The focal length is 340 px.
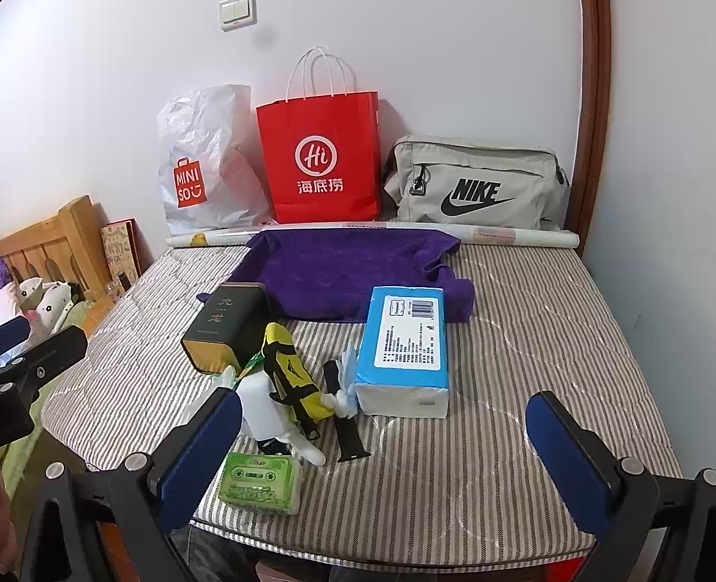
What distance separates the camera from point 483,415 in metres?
0.33

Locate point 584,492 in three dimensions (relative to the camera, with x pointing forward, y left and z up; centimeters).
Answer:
(5.9, -5.6, -5.2)

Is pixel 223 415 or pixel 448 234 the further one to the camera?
pixel 448 234

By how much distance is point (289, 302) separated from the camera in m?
0.46

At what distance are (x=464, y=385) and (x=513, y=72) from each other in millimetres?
663

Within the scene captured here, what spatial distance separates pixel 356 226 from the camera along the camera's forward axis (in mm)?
623

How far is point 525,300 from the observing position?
0.47 meters

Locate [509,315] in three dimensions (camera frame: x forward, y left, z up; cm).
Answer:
(44.7, -21.6, -3.5)

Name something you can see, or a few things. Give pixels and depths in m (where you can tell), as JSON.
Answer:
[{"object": "blue tissue pack", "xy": [405, 347], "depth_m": 0.337}, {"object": "yellow-and-black pouch", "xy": [290, 367]}, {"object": "dark tin", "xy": [225, 323], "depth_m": 0.386}, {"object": "green cassette-print pack", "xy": [260, 482], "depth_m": 0.258}, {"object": "black strap", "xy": [345, 429], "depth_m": 0.329}, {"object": "white block", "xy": [263, 410], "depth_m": 0.261}]

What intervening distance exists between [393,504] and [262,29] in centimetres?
87.9

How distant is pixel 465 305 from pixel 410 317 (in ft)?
0.34

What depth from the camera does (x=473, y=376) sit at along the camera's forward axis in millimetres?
371

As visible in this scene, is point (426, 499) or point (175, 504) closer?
point (175, 504)

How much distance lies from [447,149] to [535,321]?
371mm

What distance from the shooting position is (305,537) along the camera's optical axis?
238 millimetres

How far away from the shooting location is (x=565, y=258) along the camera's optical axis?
56.0 centimetres

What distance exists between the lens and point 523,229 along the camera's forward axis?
1.931 feet
